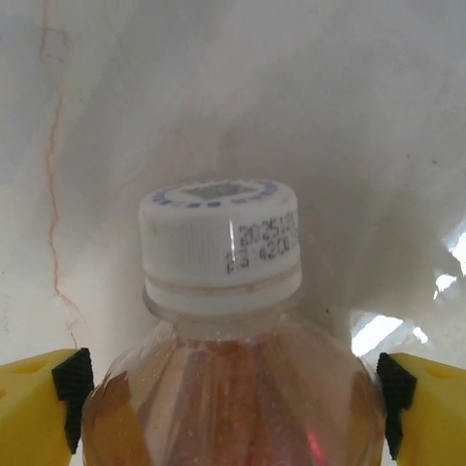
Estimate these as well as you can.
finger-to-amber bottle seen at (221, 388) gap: 0.02 meters.
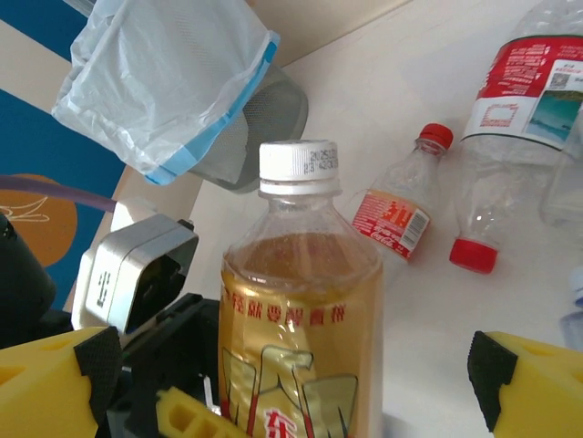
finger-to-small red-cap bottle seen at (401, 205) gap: 0.23 meters.
